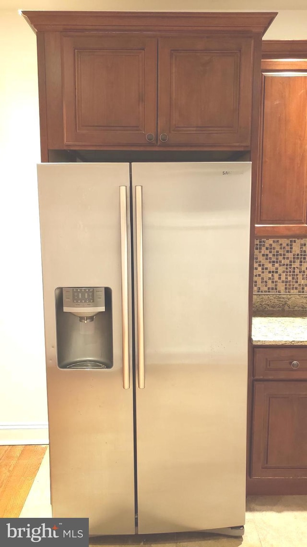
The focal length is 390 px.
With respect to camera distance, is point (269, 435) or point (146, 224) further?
point (269, 435)

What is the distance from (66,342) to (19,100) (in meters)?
1.60

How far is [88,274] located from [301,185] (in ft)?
4.47

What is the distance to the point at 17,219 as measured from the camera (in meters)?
2.53

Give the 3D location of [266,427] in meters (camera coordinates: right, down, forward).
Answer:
(0.61, 0.82, 2.07)

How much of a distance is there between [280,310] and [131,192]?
1.46 metres

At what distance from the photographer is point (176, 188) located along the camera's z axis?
172cm

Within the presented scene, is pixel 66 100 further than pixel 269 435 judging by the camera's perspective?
No

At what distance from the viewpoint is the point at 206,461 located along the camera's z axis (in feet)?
6.12

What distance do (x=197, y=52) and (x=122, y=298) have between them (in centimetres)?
116

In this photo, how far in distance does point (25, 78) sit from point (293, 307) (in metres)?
2.29

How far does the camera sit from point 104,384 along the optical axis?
1.81 m

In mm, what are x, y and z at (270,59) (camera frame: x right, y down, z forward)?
(654, -1196, 2162)

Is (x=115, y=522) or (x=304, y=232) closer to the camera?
(x=115, y=522)

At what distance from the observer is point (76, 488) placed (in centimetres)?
185

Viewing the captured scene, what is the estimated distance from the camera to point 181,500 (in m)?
1.88

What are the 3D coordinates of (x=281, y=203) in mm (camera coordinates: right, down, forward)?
(749, -407, 2256)

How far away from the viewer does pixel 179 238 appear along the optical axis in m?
1.75

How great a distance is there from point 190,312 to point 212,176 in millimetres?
623

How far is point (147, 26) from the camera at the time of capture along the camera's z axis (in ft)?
5.61

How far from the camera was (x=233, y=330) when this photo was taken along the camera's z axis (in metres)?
1.81
